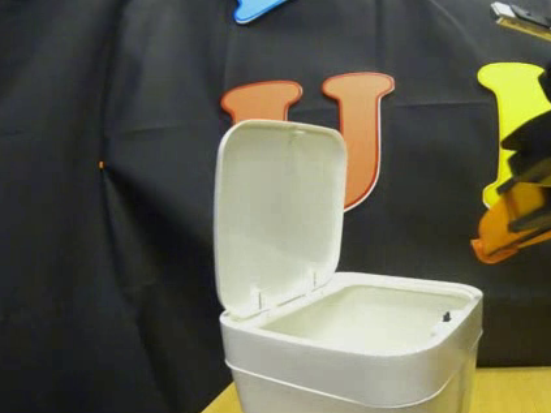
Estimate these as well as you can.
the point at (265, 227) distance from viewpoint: 14.8 inches
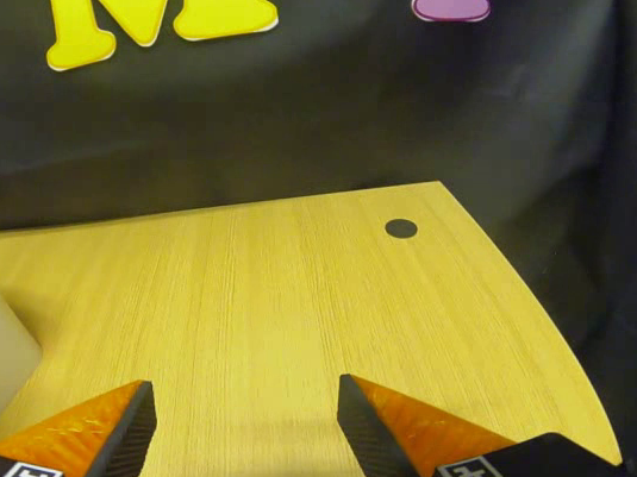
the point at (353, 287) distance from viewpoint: 20.9 inches
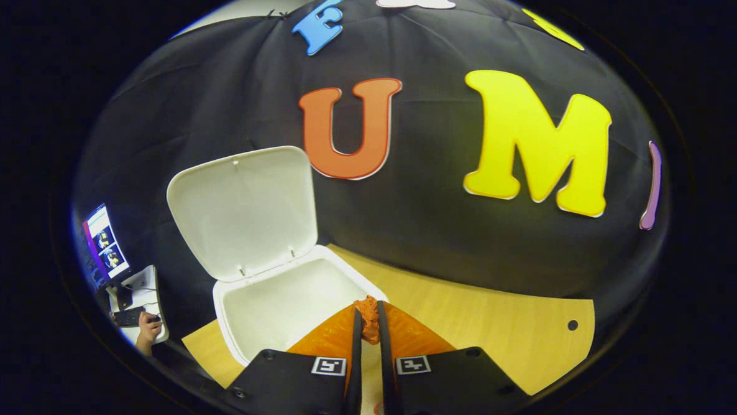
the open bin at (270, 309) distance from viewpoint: 11.6 inches
